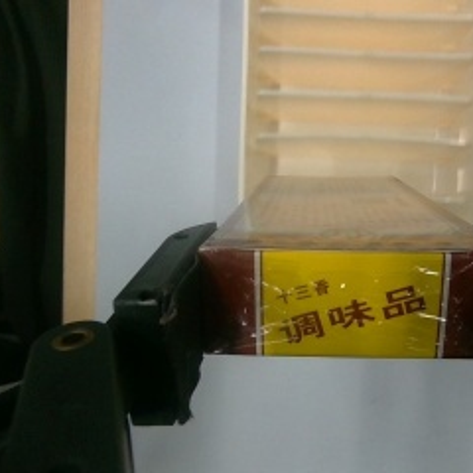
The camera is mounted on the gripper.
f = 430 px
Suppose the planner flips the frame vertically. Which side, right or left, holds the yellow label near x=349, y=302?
right
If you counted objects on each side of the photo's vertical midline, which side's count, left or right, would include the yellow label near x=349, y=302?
right
